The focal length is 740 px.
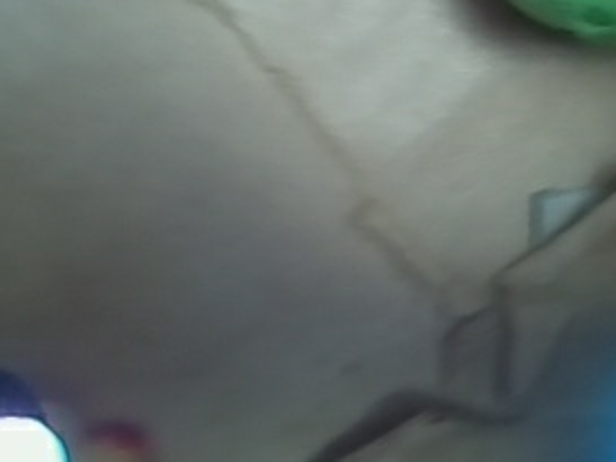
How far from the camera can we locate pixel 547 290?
0.394ft

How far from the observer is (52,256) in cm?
11.6

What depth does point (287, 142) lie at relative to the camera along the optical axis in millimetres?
115

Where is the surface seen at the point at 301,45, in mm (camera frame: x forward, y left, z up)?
(113, 1, 28)

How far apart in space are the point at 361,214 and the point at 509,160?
2.5 cm

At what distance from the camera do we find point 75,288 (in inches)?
4.61

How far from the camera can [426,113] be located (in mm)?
116

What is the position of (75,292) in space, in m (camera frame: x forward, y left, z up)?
(0.117, 0.037, -0.010)

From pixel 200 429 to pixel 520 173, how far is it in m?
0.066

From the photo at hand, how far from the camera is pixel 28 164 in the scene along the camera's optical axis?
113 mm

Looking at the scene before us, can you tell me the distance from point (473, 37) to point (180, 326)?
65 mm

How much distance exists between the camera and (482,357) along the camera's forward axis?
0.123 metres

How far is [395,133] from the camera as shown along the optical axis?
0.382 feet

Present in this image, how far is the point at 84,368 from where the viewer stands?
0.120 metres

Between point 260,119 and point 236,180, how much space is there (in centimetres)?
1.0

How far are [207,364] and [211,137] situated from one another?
3.6cm

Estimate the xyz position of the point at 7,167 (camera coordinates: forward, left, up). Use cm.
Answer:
(11.2, 4.6, 1.0)

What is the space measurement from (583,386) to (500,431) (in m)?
0.016
